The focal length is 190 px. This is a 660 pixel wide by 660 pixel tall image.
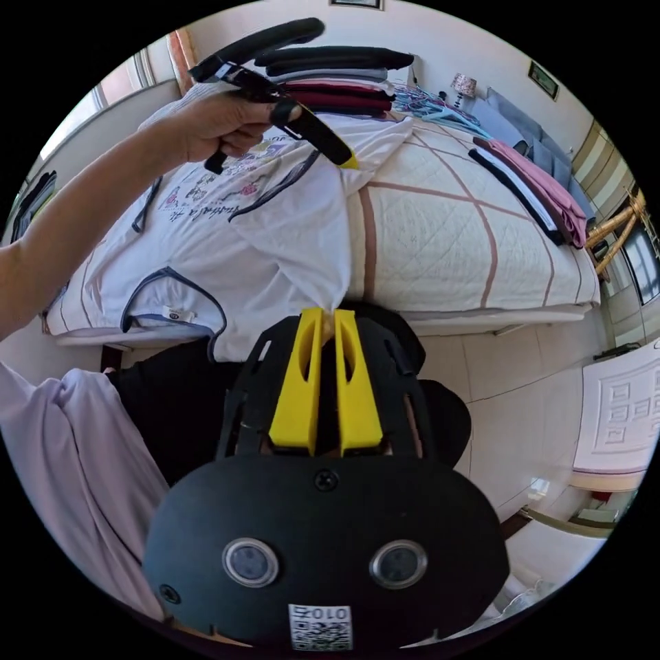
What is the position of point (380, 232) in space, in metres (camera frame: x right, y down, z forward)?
(0.056, -0.116, 0.193)

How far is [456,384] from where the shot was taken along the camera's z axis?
2.314 feet

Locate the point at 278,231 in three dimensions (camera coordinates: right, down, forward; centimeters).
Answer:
(-5.3, -10.7, 17.7)

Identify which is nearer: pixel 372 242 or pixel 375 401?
pixel 375 401

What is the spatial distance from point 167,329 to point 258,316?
191 mm

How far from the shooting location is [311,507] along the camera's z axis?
39 millimetres

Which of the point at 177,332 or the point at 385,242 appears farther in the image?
the point at 177,332

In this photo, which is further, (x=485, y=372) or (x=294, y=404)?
(x=485, y=372)

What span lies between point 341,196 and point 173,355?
0.269 metres

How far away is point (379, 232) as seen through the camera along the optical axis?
19.3 centimetres

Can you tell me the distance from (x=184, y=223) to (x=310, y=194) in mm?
171

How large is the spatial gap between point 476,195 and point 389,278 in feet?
0.784

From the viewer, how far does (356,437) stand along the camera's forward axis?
0.199ft

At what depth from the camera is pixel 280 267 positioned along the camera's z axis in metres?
0.188

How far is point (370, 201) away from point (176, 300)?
0.909ft

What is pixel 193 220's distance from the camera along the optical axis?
0.608 feet

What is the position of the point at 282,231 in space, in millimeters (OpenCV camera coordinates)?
(-48, -107, 177)

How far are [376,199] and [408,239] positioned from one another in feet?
0.209

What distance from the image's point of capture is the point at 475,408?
0.677 m

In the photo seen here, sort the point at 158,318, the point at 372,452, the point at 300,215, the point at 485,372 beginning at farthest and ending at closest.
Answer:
the point at 485,372
the point at 158,318
the point at 300,215
the point at 372,452

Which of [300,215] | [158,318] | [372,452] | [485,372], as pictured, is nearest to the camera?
[372,452]

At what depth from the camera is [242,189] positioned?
191 mm

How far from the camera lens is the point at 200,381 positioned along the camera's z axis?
18.2 cm
